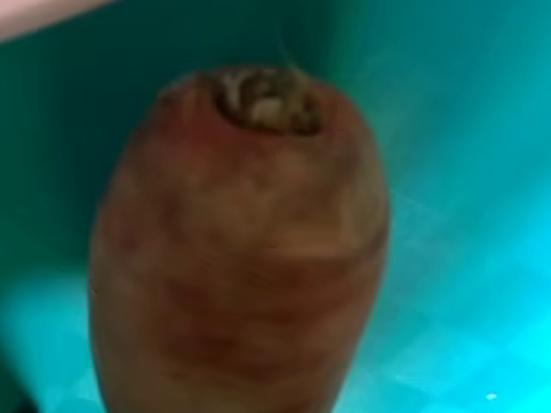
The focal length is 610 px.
Pick the farther one: the surface at 391,296 or the surface at 174,25. Answer in a sentence. -> The surface at 391,296 is deeper.
whether the surface at 150,94 is farther from the viewer than the surface at 406,393
(yes/no) -> No.
the surface at 411,223 further than 0.16 m from cam
(yes/no) -> No.
what is distance of the surface at 12,238 to the camera
Answer in m. Tell me briefly. -> About 0.070 m.
